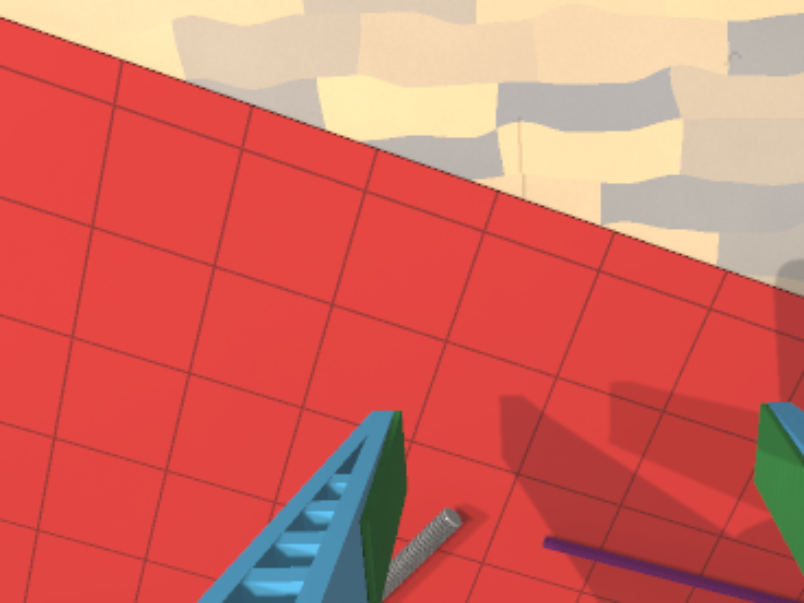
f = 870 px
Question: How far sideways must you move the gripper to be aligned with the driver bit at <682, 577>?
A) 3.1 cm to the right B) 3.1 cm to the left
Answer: A

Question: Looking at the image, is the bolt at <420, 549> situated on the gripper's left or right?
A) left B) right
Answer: A

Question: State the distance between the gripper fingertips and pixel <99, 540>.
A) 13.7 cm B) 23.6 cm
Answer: A

